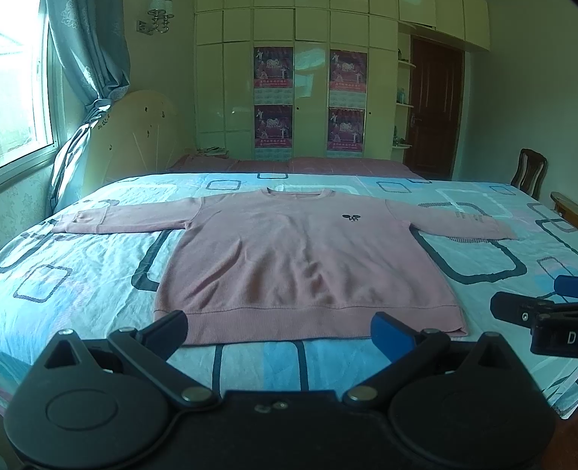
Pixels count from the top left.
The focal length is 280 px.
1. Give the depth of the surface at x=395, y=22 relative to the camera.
214.7 cm
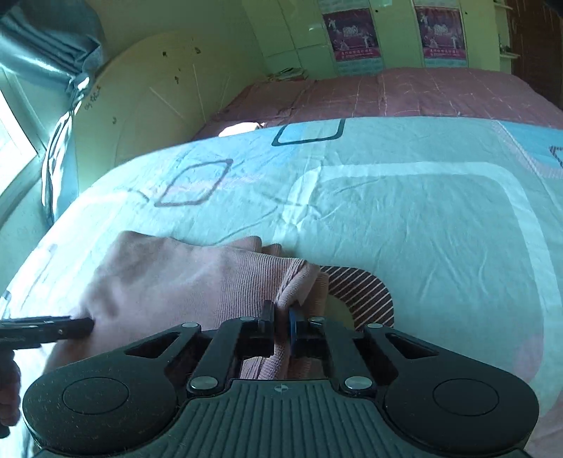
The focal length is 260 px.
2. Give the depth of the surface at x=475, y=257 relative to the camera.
15.5 cm
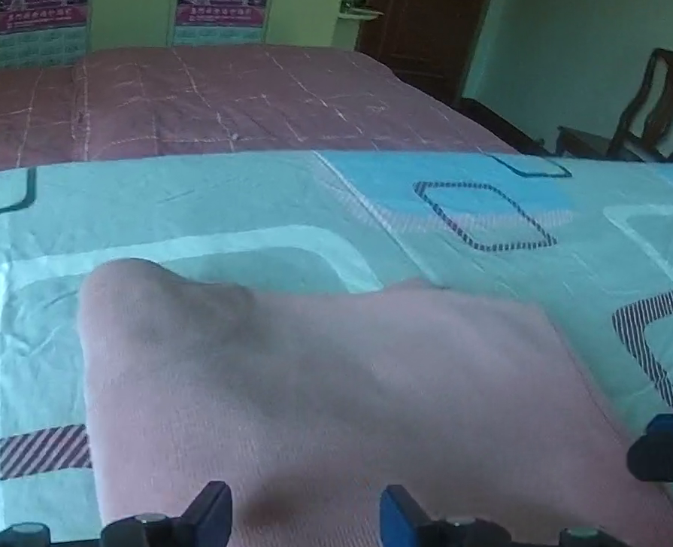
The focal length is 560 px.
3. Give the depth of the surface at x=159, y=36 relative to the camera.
209.2 cm
